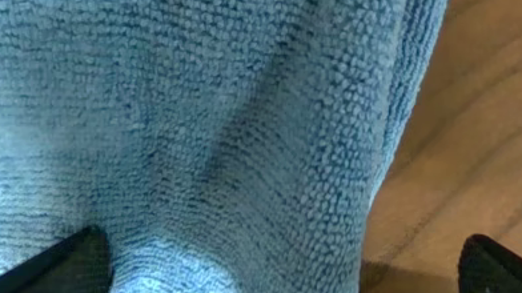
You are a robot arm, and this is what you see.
* **forward distance from the jaw tips along the tool axis to the blue cloth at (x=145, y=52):** 1.0 cm
* **the blue cloth sideways correction:** left 2.7 cm
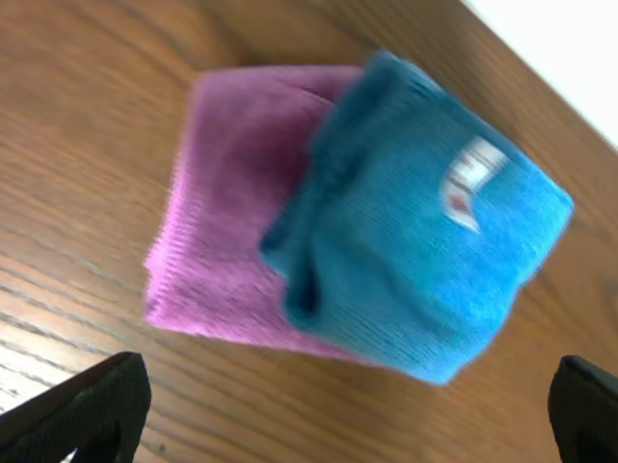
* **forward distance from the jaw tips along the tool axis to the blue cloth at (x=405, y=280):** 8.2 cm
* **the blue cloth sideways correction:** right 2.6 cm
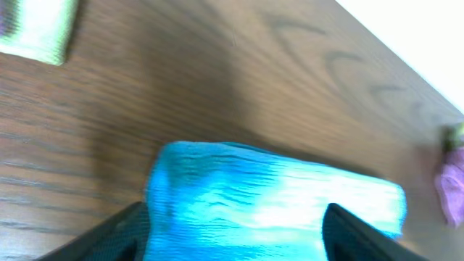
* **forward distance from the jaw tips along the tool axis to the blue cloth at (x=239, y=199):** 5.0 cm
* **the blue cloth sideways correction:** right 0.5 cm
